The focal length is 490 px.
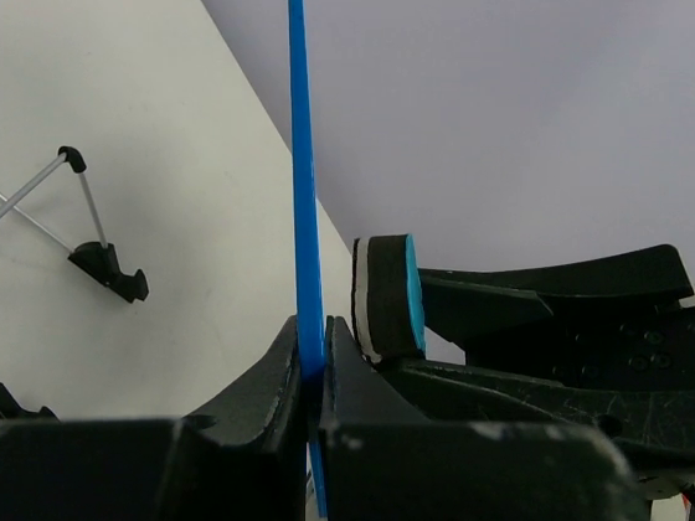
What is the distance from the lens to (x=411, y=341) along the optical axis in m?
0.164

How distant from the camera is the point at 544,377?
21.1 centimetres

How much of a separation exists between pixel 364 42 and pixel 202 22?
24.7 cm

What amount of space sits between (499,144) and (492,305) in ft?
1.945

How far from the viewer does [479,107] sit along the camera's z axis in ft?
2.383

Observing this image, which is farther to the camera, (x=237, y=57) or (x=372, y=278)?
(x=237, y=57)

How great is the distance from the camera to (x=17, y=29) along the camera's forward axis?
18.54 inches

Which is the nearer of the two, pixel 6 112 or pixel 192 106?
pixel 6 112

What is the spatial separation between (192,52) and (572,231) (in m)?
0.621

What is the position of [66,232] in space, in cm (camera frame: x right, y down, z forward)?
(-25.5, -2.5, 43.5)

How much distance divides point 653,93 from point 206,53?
0.620m

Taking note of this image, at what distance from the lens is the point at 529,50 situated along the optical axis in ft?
2.215

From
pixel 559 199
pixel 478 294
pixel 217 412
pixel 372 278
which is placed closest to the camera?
pixel 217 412

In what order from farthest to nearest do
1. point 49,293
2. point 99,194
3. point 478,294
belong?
point 99,194 → point 49,293 → point 478,294

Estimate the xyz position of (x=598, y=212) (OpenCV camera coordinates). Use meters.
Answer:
(0.374, -0.071, 0.729)

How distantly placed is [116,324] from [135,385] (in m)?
0.059

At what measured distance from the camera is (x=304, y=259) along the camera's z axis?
12.0 cm

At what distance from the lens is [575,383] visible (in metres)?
0.201

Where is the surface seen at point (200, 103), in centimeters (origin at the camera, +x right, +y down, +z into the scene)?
(-20.0, -21.3, 66.2)

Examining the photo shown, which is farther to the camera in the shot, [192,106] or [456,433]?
[192,106]

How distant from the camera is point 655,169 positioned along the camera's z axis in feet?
2.237

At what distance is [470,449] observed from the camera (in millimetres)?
33

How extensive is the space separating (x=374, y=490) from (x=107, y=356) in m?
0.453
